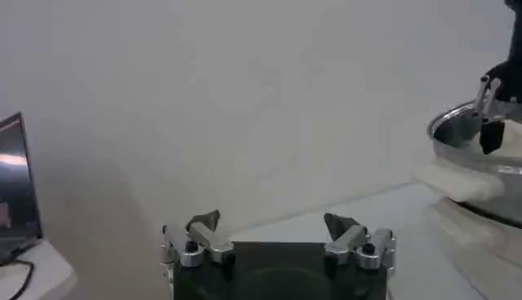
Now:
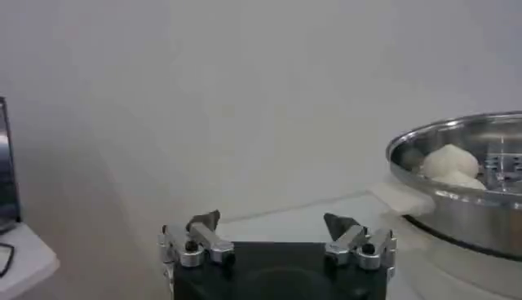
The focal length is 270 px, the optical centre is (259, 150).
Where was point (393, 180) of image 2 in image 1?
[444, 162]
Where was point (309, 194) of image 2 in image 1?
[337, 190]
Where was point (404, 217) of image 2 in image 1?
[460, 205]
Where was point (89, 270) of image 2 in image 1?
[114, 283]
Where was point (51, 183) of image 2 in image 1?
[71, 196]
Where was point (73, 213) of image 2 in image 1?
[95, 226]
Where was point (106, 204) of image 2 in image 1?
[126, 214]
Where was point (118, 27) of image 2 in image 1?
[126, 30]
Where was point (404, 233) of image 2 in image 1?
[464, 224]
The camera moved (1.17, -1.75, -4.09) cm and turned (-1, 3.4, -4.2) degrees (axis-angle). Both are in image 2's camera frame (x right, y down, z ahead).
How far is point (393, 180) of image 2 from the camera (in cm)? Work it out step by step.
In image 1: (444, 162)
Lens distortion: small
Without the rotation = (444, 162) rotated by (1, -3.4, 4.2) degrees = (420, 169)
Shift in x = 420 - 393 = 27 px
Pixels from centre = 420 - 259 = 161 px
Depth = (focal length × move right - pixels from centre × move ahead) / shift = (270 × 1.17 - 161 × (-4.09)) / 27 = (315.9 - (-658.49)) / 27 = 974.39 / 27 = 36.1 cm
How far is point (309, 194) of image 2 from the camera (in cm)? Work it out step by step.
In image 1: (337, 190)
Lens distortion: small
Without the rotation = (337, 190) rotated by (1, -3.4, 4.2) degrees = (317, 190)
Shift in x = 317 - 309 = 8 px, too small to triangulate
Estimated depth ≈ 74.8 cm
